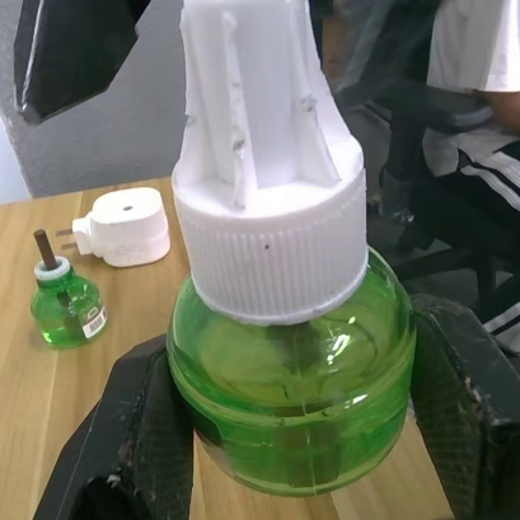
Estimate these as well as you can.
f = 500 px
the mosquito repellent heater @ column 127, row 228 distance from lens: 14.8 inches
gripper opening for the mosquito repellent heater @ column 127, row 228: 3.0 inches
